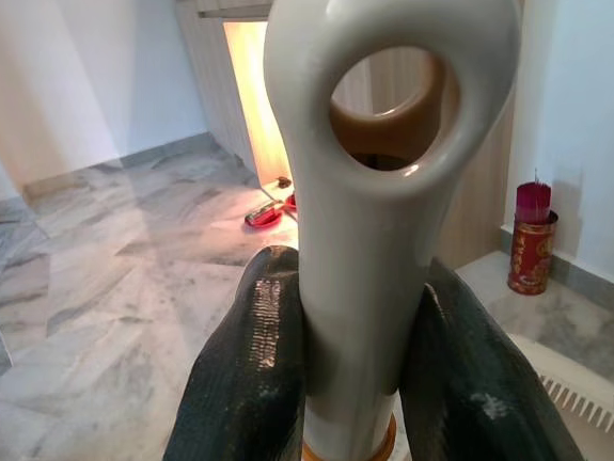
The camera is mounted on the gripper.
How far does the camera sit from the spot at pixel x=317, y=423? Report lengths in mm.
Depth: 90 mm.
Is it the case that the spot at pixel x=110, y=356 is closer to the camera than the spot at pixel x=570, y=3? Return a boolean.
false
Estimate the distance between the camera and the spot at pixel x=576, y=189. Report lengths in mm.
1045 mm or so.
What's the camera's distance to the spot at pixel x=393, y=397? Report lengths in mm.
Roughly 89 mm.
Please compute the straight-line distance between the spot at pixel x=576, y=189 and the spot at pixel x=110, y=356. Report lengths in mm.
About 1289 mm, straight-line.
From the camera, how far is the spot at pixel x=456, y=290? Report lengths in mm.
That's 76 mm.
